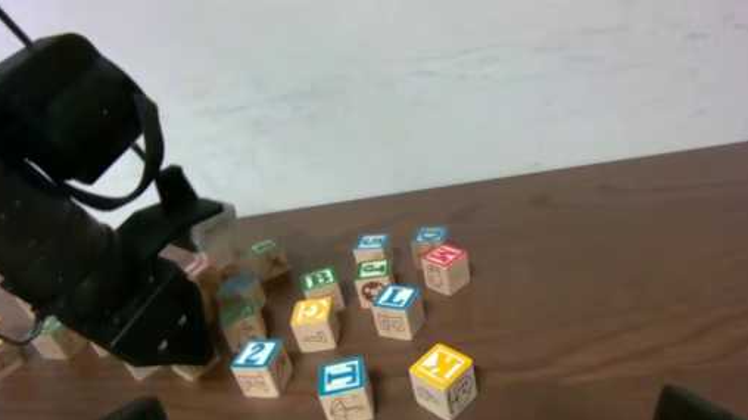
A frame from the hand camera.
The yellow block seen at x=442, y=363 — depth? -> Roughly 30.1 cm.
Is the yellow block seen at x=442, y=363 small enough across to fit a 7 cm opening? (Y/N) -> Y.
